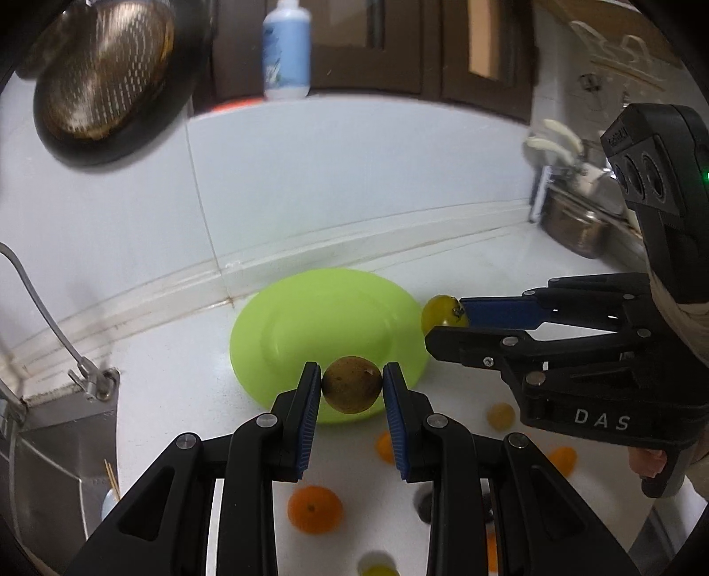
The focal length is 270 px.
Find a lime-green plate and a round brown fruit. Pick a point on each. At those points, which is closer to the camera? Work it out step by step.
Lime-green plate: pixel (321, 317), depth: about 32.4 cm
Round brown fruit: pixel (350, 380), depth: about 10.7 cm
Comparison: 10.7 < 32.4
Closer to the camera: round brown fruit
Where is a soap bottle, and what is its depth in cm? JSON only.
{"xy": [282, 75], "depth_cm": 22.6}
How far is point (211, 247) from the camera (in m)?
0.313
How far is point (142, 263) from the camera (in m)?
0.272
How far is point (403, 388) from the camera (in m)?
0.099
